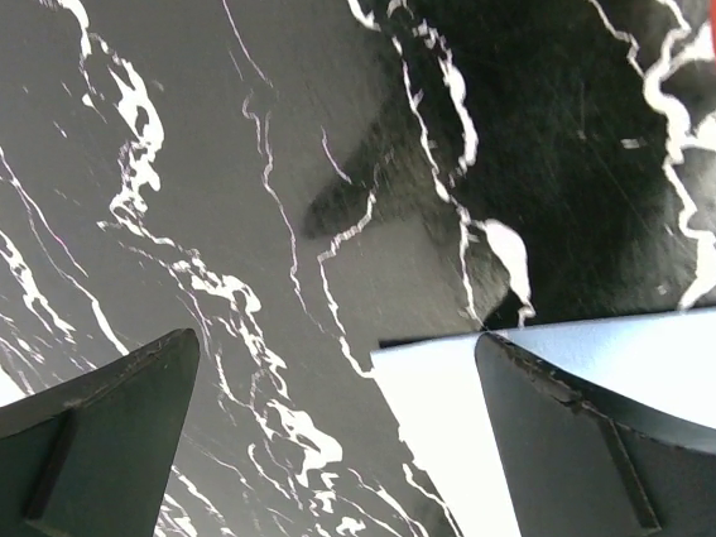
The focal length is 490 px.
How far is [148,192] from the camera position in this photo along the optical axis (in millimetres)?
178

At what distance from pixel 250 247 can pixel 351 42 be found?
78 mm

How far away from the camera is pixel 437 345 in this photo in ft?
0.53

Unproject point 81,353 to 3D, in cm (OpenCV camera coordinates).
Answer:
(-15.3, 4.7, 26.4)

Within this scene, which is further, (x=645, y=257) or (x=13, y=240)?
(x=13, y=240)

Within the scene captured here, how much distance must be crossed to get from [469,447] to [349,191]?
105 mm

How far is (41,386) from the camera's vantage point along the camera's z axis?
31.0cm

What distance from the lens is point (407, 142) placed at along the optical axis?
0.13m

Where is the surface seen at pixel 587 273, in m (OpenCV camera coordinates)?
(0.060, 0.001, 0.129)

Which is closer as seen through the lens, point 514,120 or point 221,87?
point 514,120

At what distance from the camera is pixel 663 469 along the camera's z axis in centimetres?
6.6

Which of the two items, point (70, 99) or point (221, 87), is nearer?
point (221, 87)

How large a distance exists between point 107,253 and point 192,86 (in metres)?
0.10

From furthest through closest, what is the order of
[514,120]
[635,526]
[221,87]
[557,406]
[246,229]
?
[246,229] > [221,87] > [514,120] > [557,406] > [635,526]

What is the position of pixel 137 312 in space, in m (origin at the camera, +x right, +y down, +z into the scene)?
(-0.102, 0.020, 0.222)

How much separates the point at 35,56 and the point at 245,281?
4.12 inches

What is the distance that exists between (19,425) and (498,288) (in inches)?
4.58

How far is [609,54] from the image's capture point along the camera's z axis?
103mm

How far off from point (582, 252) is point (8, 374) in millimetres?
364

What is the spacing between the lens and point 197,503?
0.31 meters

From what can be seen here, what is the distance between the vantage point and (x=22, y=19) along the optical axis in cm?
15.9

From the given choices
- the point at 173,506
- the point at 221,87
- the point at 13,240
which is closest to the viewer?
the point at 221,87

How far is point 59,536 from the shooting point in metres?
0.07
